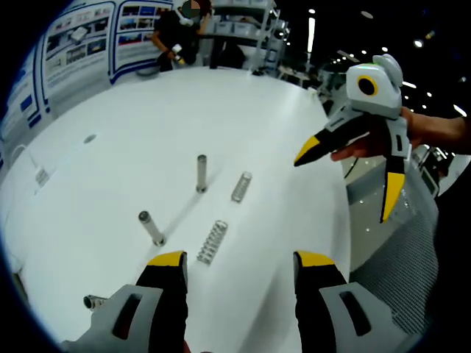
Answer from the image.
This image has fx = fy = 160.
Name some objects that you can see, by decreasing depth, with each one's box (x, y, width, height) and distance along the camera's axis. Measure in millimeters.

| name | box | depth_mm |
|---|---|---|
| metal spring | [231, 172, 21, 31] | 220 |
| metal cylindrical pin | [196, 154, 12, 39] | 208 |
| metal spring | [197, 221, 31, 44] | 166 |
| metal cylindrical pin | [138, 211, 28, 35] | 142 |

